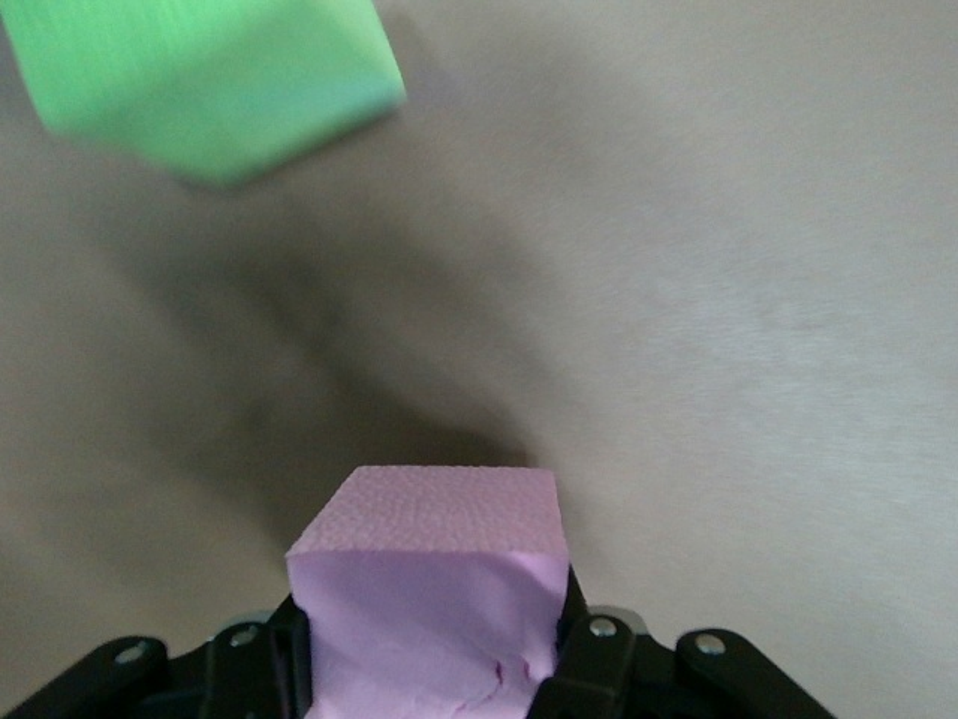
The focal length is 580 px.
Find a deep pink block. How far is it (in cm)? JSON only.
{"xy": [430, 569], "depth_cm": 11.1}
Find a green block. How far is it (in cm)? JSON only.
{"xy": [211, 89], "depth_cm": 12.5}
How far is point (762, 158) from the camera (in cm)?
16.8
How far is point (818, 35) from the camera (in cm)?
16.3
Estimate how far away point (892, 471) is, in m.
0.17
